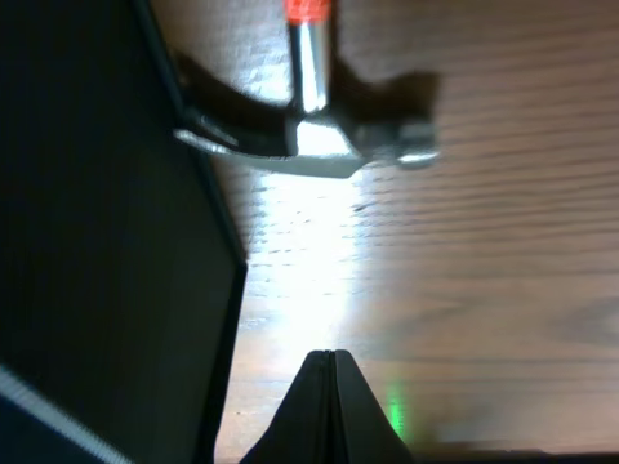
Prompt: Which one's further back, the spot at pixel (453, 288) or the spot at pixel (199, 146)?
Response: the spot at pixel (453, 288)

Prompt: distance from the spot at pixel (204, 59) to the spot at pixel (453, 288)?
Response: 12.4cm

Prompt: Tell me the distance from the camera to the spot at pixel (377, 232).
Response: 14.8cm

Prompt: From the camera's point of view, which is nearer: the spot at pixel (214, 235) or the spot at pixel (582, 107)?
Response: the spot at pixel (582, 107)

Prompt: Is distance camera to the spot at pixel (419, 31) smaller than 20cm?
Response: yes

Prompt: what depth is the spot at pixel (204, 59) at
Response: 10.7cm

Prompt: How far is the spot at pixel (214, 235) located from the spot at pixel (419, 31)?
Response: 8.4cm

